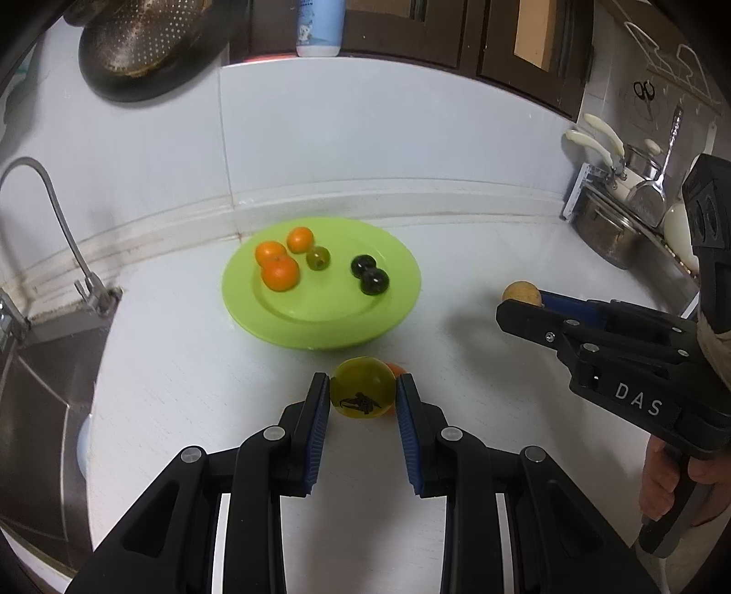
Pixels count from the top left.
- the spot at pixel (473, 373) distance from lens (m): 0.245
- the spot at pixel (482, 168) or the spot at pixel (273, 79) farther away: spot at pixel (482, 168)
- the spot at pixel (256, 365) depth from viewpoint (m): 0.235
- estimated depth of the spot at pixel (431, 373) (m): 0.243
- farthest of the spot at pixel (282, 433) and the spot at pixel (232, 242): spot at pixel (232, 242)
- estimated 3D distance, the spot at pixel (273, 79) to the spot at pixel (482, 168) (m): 0.367
- the spot at pixel (282, 433) / the spot at pixel (256, 365) distance (m): 0.172
